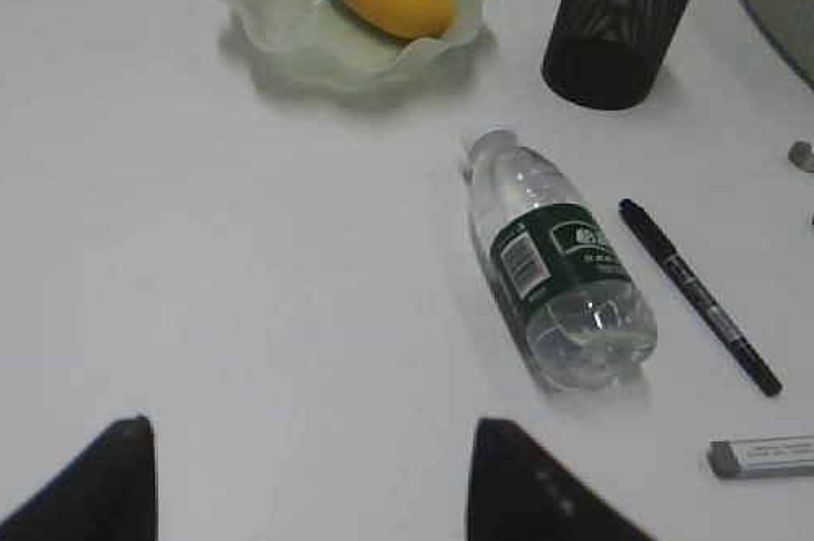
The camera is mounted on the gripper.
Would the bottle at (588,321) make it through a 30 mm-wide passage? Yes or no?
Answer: no
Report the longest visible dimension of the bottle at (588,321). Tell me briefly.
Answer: The maximum extent of the bottle at (588,321) is roughly 164 mm.
